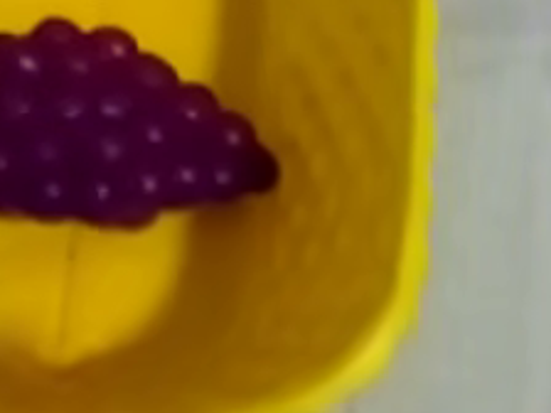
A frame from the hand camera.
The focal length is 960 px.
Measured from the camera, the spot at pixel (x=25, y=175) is 315 mm away.
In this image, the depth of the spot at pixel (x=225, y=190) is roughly 330 mm.
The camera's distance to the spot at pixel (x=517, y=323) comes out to 368 mm.
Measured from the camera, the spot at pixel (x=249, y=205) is 338 mm away.
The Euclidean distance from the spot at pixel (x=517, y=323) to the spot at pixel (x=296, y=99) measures 128 mm.
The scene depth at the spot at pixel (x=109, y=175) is 319 mm.
